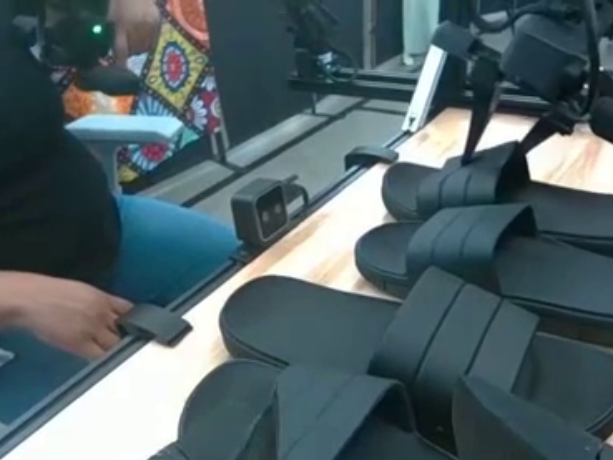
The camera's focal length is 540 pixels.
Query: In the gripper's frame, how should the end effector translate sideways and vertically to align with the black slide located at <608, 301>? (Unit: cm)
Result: It's 18.1 cm right and 6.9 cm down.
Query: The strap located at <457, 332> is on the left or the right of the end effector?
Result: Right, judging by the image.
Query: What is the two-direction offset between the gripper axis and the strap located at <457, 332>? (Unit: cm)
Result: Move 6.4 cm right and 6.2 cm down.
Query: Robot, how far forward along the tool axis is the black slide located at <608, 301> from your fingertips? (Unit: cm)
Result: Close to 23.9 cm.
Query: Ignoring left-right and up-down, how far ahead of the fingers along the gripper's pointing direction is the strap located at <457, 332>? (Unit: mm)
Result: Approximately 171 mm.
